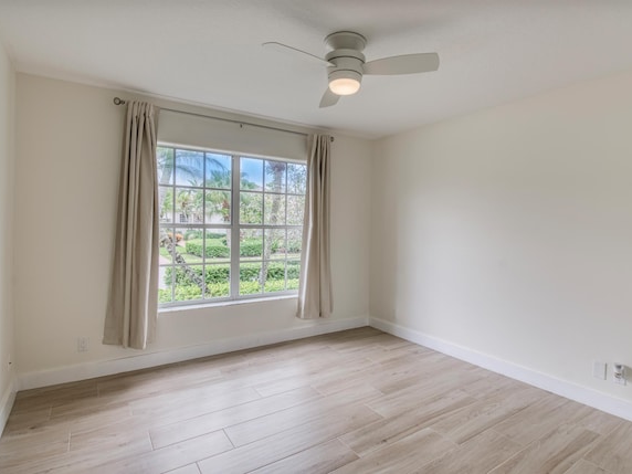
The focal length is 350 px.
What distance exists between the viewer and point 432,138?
383cm

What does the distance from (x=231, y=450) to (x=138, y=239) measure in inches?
74.9

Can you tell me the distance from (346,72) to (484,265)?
2272mm

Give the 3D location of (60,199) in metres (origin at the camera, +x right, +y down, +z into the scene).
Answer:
(-2.07, -0.31, 2.93)

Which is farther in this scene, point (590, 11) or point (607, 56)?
point (607, 56)

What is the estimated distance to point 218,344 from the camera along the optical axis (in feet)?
11.9

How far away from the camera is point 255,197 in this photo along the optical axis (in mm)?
3950

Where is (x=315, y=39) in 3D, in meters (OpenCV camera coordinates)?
(0.00, -1.22, 2.16)

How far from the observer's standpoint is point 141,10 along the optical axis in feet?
6.36

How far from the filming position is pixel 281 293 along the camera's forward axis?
4.12 m

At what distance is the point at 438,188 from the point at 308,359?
227cm

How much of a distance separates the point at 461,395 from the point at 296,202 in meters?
2.63

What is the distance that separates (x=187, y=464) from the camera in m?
1.96

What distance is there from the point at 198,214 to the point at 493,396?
10.2 feet

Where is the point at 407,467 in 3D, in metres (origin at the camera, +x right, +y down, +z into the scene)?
(0.51, 1.28, 1.93)

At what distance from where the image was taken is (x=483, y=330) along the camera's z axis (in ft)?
10.9

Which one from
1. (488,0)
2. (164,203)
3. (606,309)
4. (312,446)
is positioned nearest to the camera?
(488,0)

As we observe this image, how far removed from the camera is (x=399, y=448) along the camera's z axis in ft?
6.92

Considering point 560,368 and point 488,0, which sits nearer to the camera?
point 488,0

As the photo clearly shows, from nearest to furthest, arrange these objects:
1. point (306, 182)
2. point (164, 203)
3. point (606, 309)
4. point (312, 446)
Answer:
point (312, 446) → point (606, 309) → point (164, 203) → point (306, 182)

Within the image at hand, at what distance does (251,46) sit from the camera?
2.30 metres

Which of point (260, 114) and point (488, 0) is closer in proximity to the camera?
point (488, 0)

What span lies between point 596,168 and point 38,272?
4.38 metres
